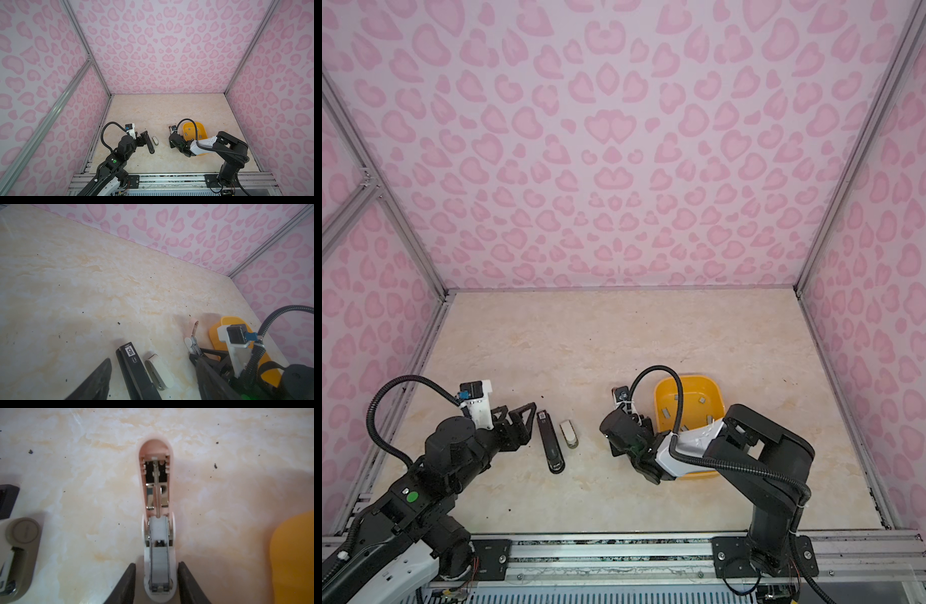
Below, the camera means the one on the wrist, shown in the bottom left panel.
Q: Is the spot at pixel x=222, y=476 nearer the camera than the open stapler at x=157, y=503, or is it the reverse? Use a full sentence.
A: Between the spot at pixel x=222, y=476 and the open stapler at x=157, y=503, the one more in the foreground is the open stapler at x=157, y=503.
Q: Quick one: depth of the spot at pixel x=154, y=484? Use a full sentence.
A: Looking through the camera, the spot at pixel x=154, y=484 is about 7.6cm away.
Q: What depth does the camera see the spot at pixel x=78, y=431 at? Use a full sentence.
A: The photo places the spot at pixel x=78, y=431 at a depth of 16.6cm.
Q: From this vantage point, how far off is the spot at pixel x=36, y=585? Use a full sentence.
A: The estimated depth of the spot at pixel x=36, y=585 from the camera is 10.0cm.
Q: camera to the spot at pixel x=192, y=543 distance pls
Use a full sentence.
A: The depth at the spot at pixel x=192, y=543 is 10.5cm.
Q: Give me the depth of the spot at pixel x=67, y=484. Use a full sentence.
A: The depth of the spot at pixel x=67, y=484 is 13.5cm.
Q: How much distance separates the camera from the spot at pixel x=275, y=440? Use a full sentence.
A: In this image, the depth of the spot at pixel x=275, y=440 is roughly 14.2cm.
